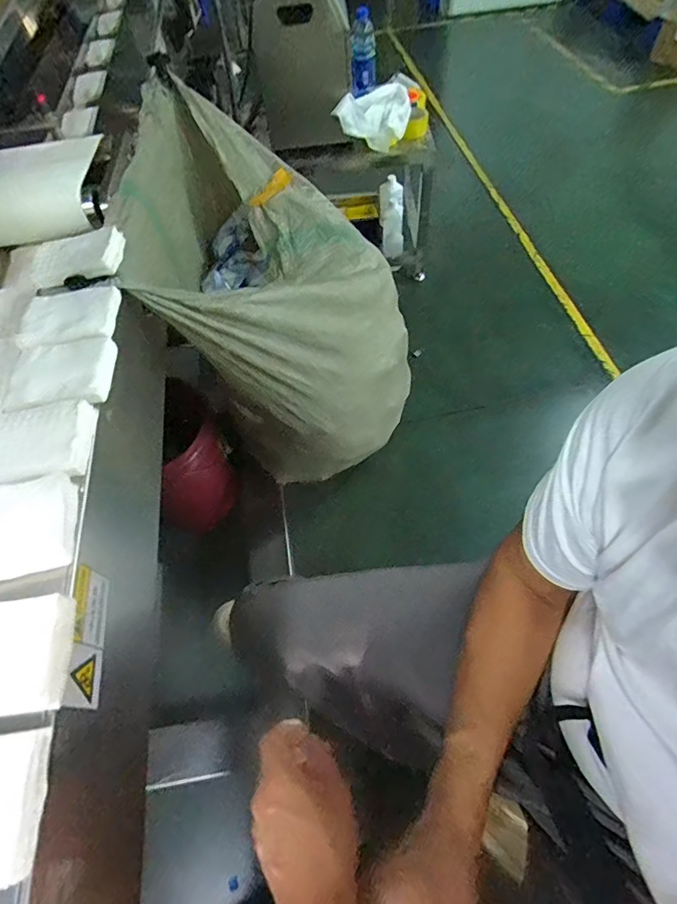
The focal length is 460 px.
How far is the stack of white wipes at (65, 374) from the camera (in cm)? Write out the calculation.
Edges: (7, 380), (114, 371)
Physical size ≈ 10.7 cm
Size in pixels = √((114 − 7)² + (380 − 371)²) = 107 px
Depth = focal length × physical size ÷ size in pixels = 460 × 10.7 ÷ 107 = 46.0 cm
